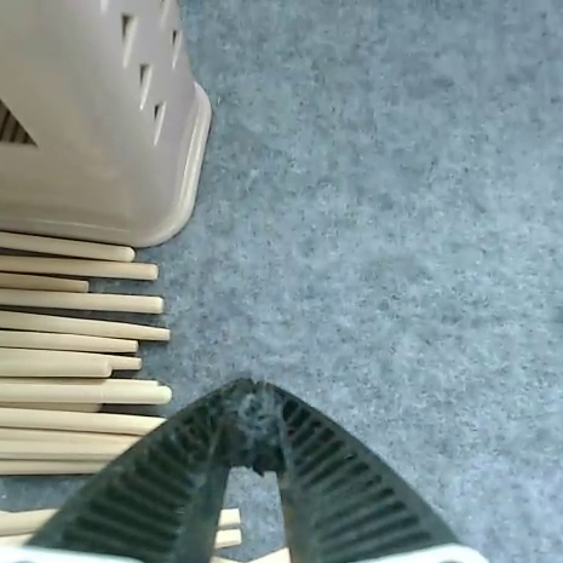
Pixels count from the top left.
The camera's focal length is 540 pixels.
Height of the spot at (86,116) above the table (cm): 6.8
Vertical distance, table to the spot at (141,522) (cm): 8.7
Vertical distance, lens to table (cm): 17.8
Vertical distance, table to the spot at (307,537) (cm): 8.6
